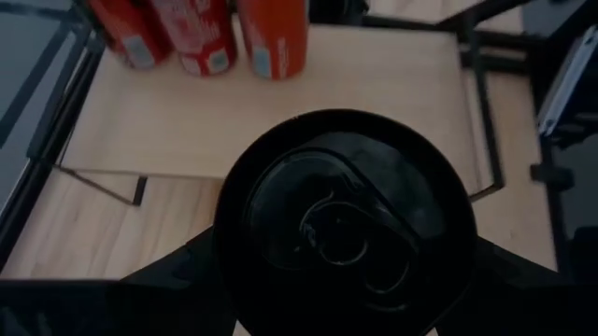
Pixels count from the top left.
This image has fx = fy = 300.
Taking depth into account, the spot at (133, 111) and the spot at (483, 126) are 342 mm apart.
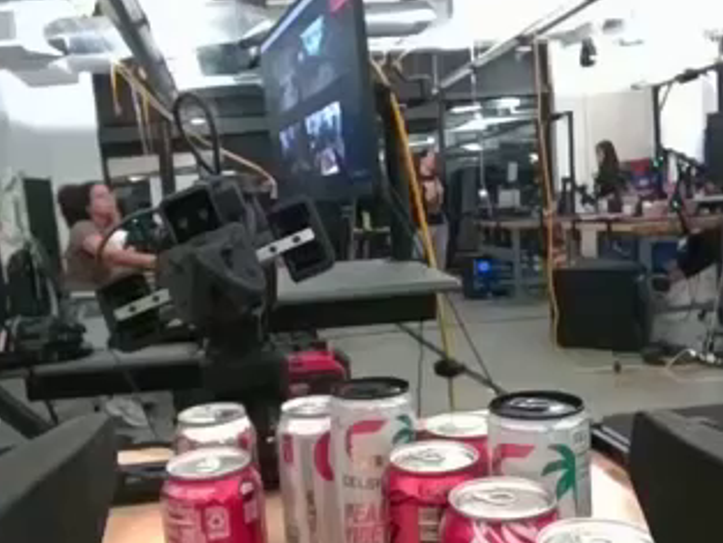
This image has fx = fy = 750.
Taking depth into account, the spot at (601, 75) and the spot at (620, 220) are 1194 mm apart.
